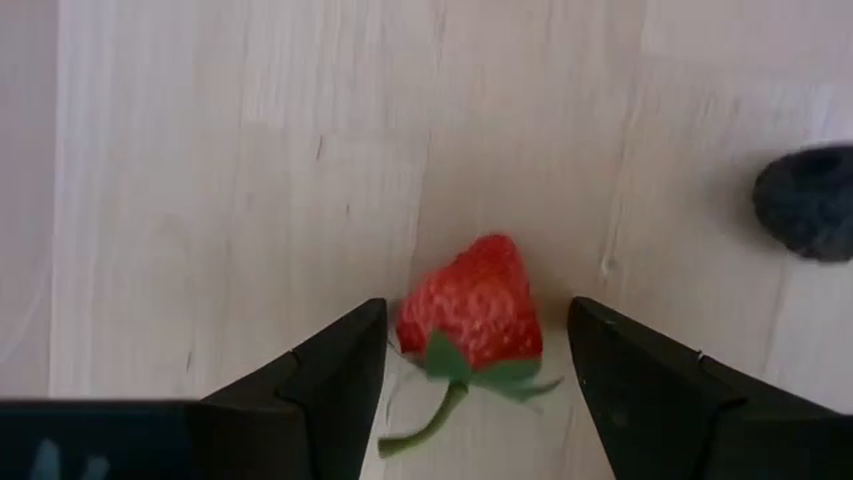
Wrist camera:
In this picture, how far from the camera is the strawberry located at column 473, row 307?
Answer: 8.7 cm
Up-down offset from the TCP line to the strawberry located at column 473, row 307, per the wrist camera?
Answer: 1.4 cm up
